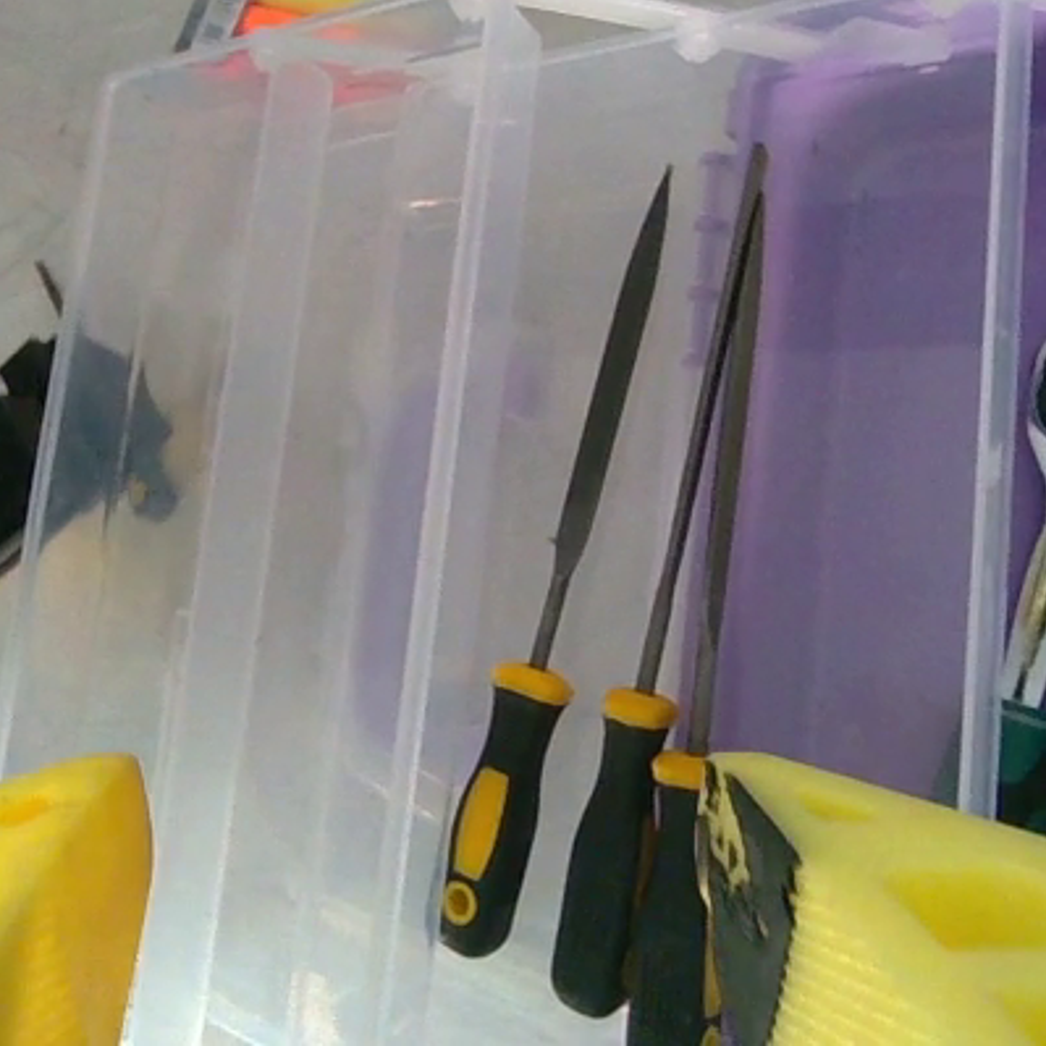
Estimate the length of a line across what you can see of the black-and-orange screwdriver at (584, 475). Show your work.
Actual size ≈ 17.2 cm
Edges: (462, 952), (661, 180)
Size in pixels = √((661 - 462)² + (952 - 180)²) = 797 px
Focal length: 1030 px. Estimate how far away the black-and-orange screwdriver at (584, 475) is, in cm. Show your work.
Depth = focal length × actual size / size in pixels = 1030 × 17.2 / 797 = 22.2 cm
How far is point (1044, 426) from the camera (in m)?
0.227
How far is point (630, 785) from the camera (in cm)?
19.7
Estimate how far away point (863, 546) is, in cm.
26.1
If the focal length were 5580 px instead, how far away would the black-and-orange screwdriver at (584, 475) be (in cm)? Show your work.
Depth = focal length × actual size / size in pixels = 5580 × 17.2 / 797 = 120.4 cm
